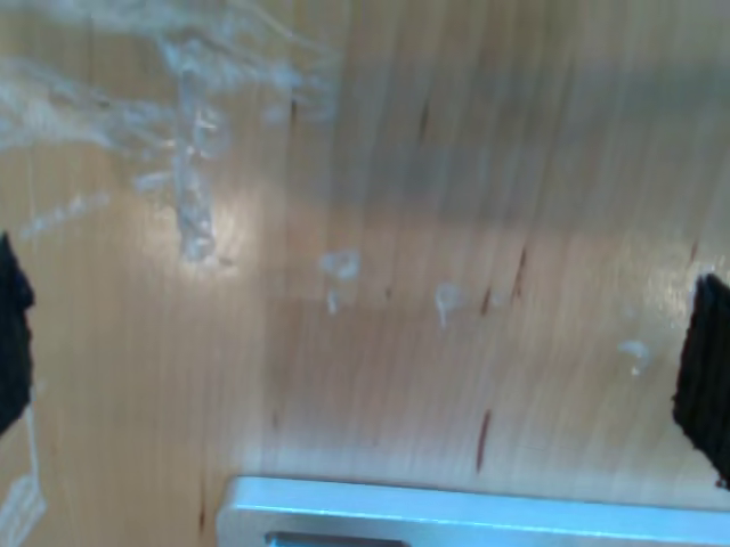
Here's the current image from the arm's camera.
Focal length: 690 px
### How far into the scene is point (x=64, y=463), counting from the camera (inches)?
Around 5.5 in

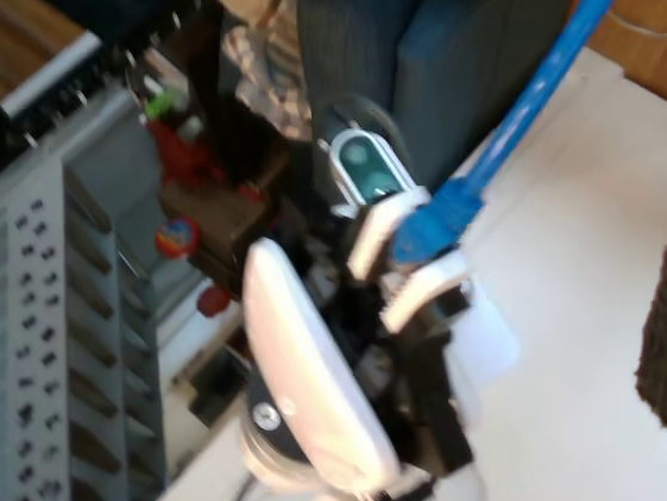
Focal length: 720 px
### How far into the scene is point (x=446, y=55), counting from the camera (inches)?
Around 50.9 in

